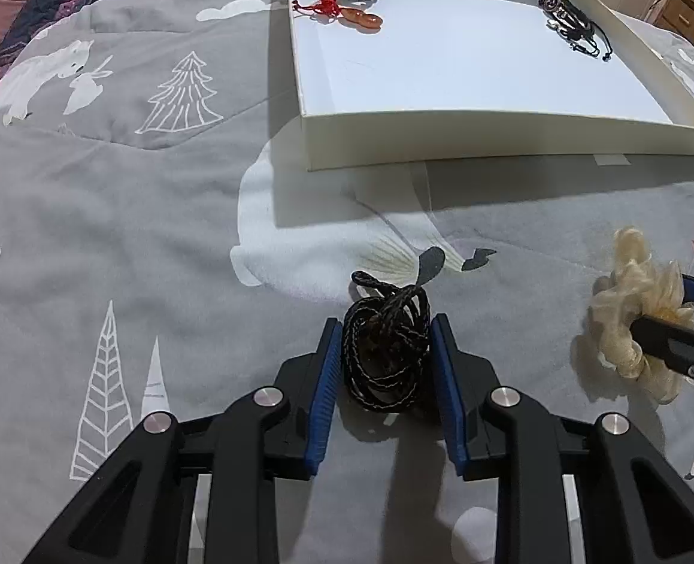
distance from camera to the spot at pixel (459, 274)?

14.8 centimeters

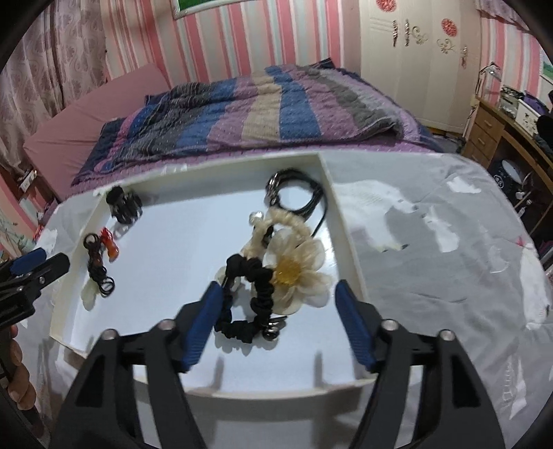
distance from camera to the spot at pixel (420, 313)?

14.4 centimeters

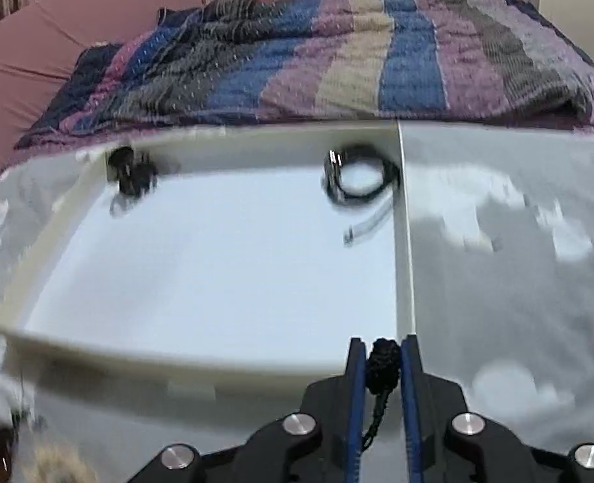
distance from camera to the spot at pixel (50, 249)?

33.6 centimeters

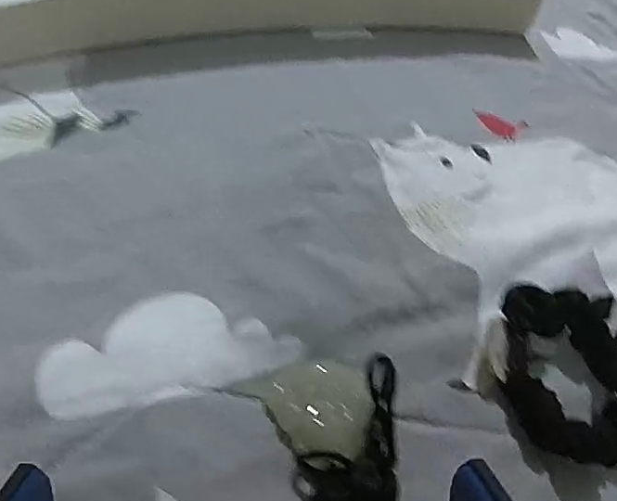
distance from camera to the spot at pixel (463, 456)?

16.6 centimeters

